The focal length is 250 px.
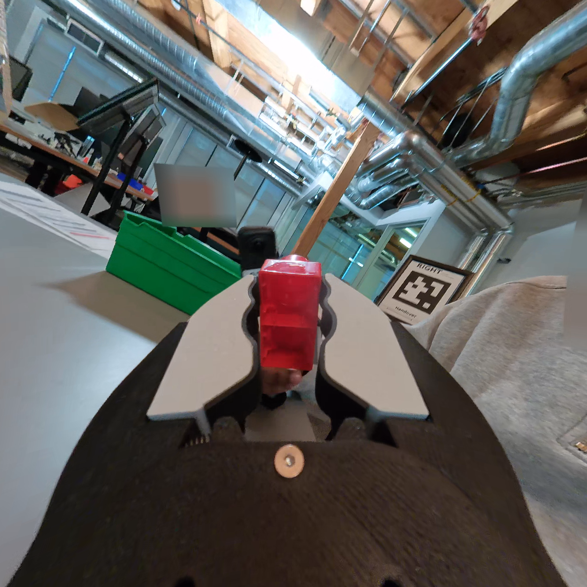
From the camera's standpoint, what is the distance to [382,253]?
457.5 cm

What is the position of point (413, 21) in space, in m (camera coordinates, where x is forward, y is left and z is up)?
(2.317, -1.126, 2.561)

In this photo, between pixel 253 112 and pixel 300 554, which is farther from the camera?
pixel 253 112

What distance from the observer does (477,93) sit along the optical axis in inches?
99.65

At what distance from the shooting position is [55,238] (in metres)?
0.41

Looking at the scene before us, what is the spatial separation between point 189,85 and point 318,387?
20.304ft

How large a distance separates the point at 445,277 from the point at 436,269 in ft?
0.16

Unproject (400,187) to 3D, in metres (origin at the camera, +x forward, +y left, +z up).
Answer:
(3.405, -1.473, 1.469)

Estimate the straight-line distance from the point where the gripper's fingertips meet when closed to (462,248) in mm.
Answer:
3734

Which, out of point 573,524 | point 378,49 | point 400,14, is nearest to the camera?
point 573,524

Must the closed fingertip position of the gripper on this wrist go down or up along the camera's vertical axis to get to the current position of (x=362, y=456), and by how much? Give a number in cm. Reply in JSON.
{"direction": "down", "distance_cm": 4.3}

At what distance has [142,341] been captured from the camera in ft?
0.92

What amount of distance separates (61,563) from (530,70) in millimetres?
2526

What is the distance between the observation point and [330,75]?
228.3 centimetres

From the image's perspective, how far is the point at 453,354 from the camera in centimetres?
35.7

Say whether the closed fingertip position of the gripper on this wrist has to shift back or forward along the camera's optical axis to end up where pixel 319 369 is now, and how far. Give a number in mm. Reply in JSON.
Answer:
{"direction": "back", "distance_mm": 70}

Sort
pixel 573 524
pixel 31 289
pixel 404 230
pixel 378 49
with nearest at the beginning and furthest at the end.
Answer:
pixel 573 524, pixel 31 289, pixel 378 49, pixel 404 230

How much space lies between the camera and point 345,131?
9.370ft

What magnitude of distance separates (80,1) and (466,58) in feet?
19.54

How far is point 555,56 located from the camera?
1392 mm

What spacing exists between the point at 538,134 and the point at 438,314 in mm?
3027

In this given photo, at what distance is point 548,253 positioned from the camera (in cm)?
234.7

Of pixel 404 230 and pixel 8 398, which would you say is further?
pixel 404 230

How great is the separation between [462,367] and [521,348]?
66mm

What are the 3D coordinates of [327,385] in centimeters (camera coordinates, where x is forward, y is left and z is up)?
(7.1, -1.0, -2.6)

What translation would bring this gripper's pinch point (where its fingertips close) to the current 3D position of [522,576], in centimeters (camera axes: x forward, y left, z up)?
(-10.7, -3.6, -5.2)

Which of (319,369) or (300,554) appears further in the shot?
(319,369)
